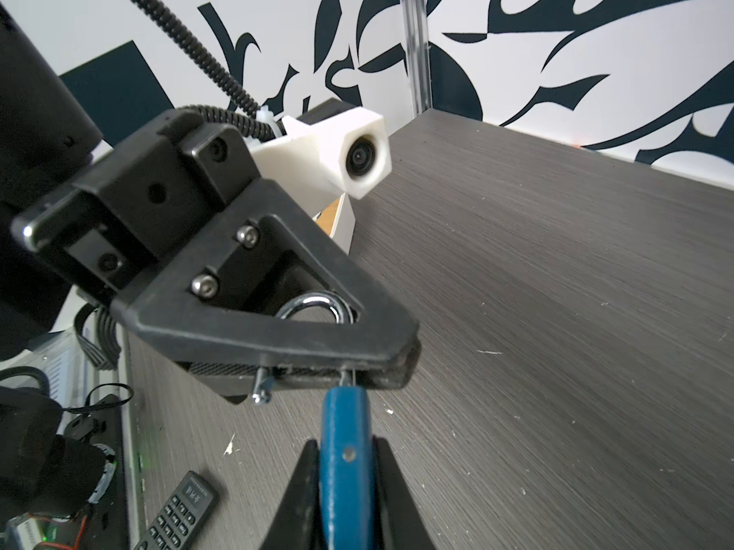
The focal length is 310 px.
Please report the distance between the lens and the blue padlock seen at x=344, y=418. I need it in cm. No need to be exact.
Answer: 7cm
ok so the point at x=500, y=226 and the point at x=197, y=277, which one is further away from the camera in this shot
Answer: the point at x=500, y=226
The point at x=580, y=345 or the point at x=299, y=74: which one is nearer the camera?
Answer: the point at x=580, y=345
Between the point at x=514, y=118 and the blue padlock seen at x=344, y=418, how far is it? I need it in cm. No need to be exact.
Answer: 65cm
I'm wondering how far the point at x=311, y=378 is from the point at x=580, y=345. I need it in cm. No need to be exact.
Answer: 31cm
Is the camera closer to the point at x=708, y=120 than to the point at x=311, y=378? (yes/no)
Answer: no
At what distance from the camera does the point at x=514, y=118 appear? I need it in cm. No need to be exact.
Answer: 59cm
